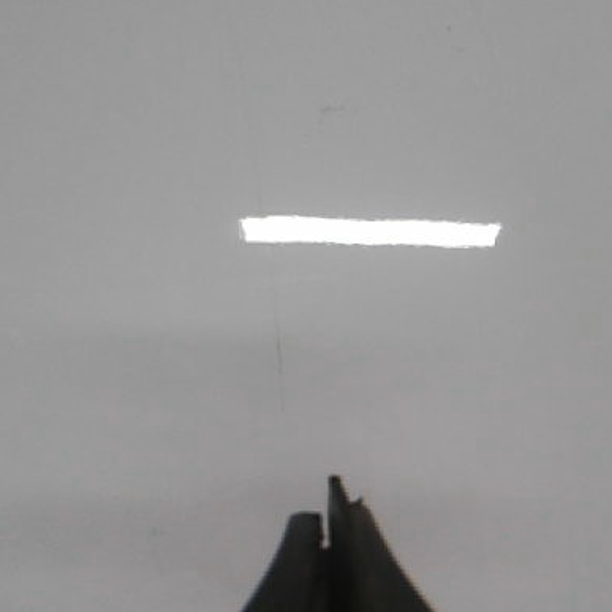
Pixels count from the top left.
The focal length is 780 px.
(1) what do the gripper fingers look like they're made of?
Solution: They look like dark plastic or rubber, but it's hard to be certain.
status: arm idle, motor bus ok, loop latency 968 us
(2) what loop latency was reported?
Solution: 968 us
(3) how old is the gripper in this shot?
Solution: Can't tell from a photo.
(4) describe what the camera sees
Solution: A plain grey surface with a few faint marks and a bright white horizontal strip on it, with dark pointed gripper fingers at the bottom edge.
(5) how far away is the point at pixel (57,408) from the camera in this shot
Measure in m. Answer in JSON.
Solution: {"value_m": 0.313}
